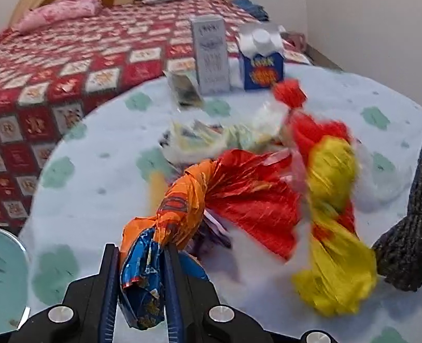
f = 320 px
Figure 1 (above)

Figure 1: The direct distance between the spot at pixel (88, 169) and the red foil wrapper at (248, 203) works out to 254 millimeters.
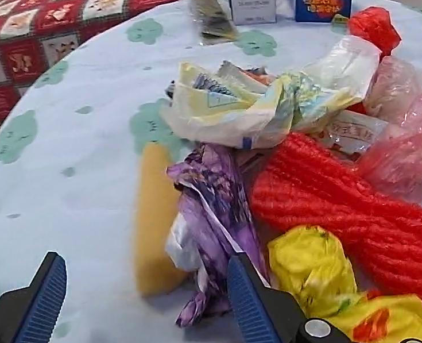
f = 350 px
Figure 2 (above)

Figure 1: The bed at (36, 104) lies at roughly 693 millimeters from the camera.
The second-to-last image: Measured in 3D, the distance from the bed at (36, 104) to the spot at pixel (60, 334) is 771 millimeters.
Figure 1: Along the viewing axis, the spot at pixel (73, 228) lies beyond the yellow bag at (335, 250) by 90 millimeters.
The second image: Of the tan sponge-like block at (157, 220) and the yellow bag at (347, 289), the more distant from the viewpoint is the tan sponge-like block.
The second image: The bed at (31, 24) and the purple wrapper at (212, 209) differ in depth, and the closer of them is the purple wrapper.
